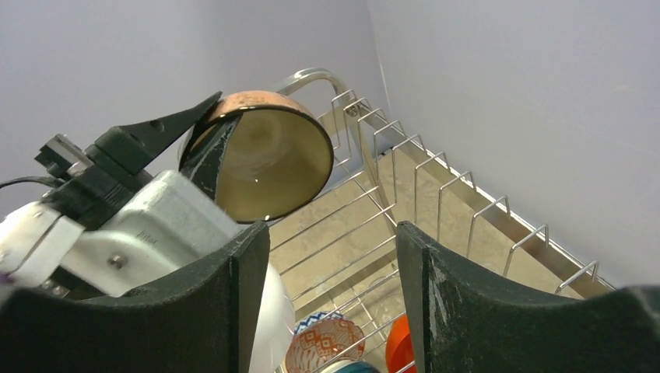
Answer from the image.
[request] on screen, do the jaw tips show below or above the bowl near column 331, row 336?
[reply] Above.
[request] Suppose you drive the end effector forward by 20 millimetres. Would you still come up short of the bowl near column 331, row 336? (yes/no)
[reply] Yes.
